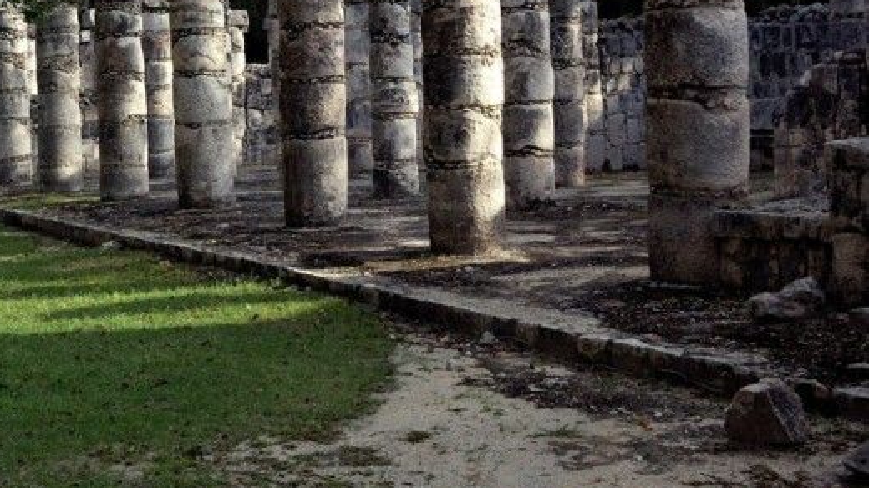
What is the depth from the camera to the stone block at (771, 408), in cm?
543.4
